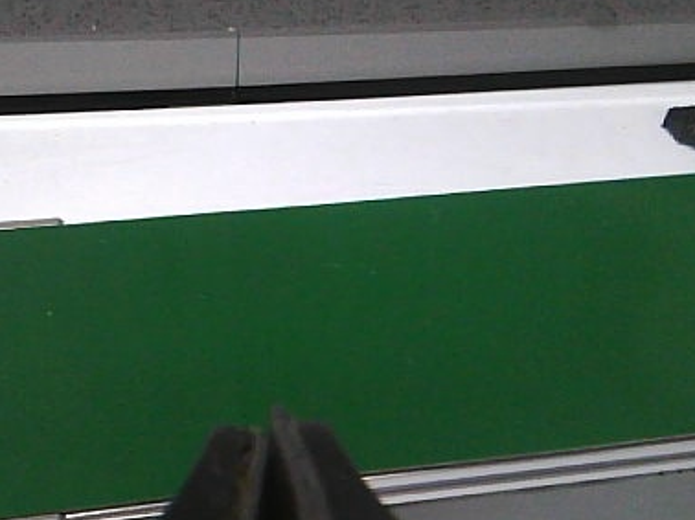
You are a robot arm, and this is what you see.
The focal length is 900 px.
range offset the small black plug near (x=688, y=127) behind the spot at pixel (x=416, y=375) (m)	0.244
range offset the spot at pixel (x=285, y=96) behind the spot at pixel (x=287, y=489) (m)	0.510
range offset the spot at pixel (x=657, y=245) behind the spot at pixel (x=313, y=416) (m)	0.090
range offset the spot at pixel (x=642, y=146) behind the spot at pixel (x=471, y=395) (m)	0.249
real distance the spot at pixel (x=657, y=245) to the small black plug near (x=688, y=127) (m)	0.205
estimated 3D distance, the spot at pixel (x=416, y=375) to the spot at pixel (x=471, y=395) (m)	0.023
